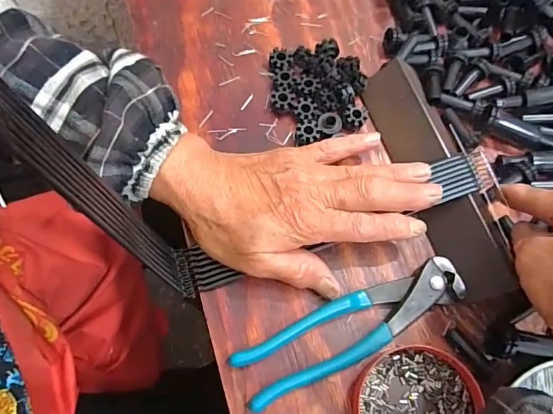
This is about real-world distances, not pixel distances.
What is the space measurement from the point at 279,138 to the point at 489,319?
20.3 cm

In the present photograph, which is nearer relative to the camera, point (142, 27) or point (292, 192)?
point (292, 192)

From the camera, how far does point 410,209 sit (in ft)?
0.986

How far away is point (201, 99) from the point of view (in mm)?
356

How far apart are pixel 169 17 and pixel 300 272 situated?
251 millimetres

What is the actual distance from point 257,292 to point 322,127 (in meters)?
0.138

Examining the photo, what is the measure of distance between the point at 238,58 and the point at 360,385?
0.890ft

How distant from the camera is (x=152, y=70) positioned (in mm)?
279

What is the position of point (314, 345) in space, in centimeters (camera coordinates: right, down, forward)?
(2.6, 9.4, 29.0)

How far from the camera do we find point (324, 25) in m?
0.395

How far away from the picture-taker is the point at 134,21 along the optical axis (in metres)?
0.375

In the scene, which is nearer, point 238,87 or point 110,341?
point 238,87

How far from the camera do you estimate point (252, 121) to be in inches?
13.83

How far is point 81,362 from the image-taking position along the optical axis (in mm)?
510

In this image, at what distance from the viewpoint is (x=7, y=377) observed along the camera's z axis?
26.2 centimetres

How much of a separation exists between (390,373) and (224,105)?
0.235 m

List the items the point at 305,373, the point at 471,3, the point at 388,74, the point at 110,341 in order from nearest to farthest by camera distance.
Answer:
the point at 305,373 < the point at 388,74 < the point at 471,3 < the point at 110,341

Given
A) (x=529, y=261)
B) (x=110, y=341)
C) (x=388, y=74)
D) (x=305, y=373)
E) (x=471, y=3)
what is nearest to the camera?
(x=529, y=261)

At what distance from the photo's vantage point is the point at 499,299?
31.5cm

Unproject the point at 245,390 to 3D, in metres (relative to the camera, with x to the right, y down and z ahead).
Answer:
(-0.020, 0.120, 0.276)

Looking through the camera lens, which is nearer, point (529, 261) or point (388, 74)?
point (529, 261)

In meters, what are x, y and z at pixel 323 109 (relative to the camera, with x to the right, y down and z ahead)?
(0.036, -0.076, 0.349)

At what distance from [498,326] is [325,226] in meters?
0.145
